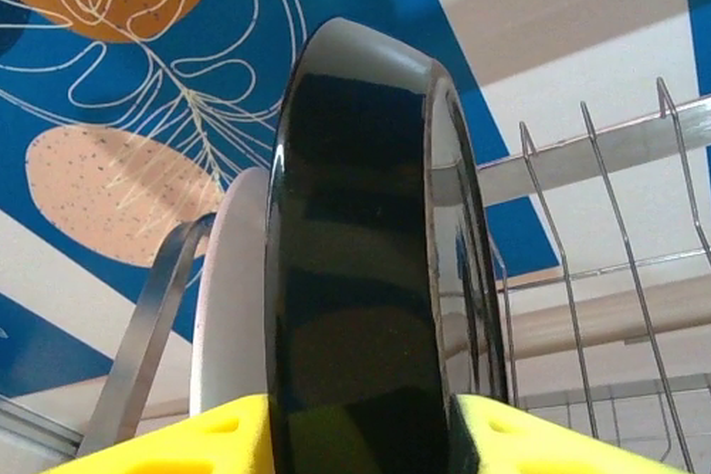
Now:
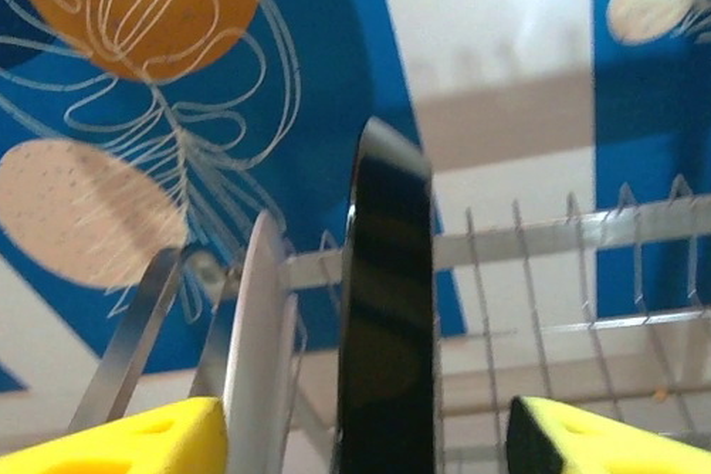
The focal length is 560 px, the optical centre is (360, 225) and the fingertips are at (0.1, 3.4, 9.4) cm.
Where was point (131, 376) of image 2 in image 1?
[146, 368]
